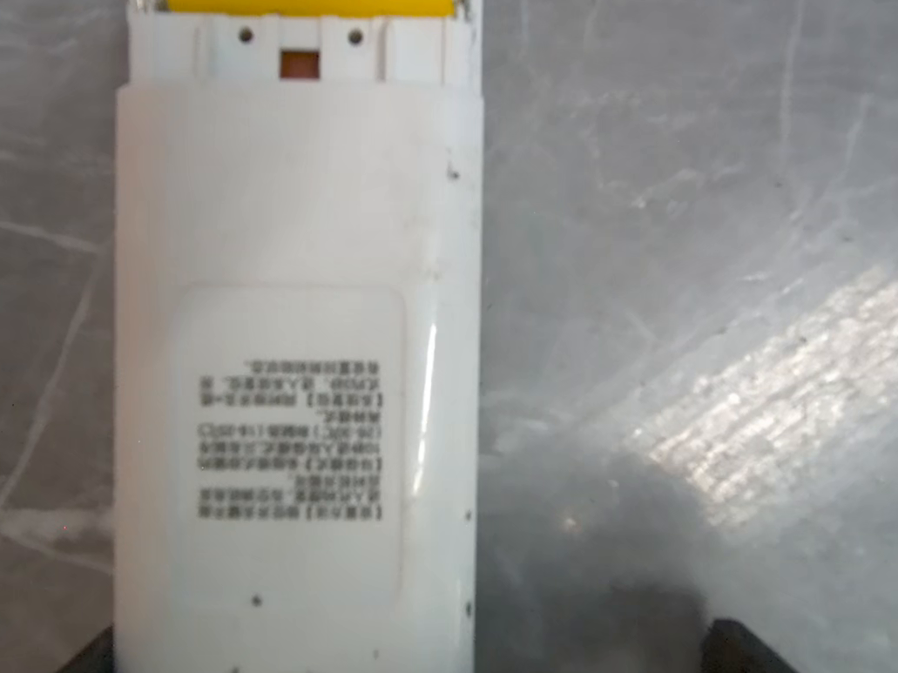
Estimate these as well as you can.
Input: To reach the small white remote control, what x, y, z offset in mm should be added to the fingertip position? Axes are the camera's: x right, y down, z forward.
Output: (-16, -47, -13)
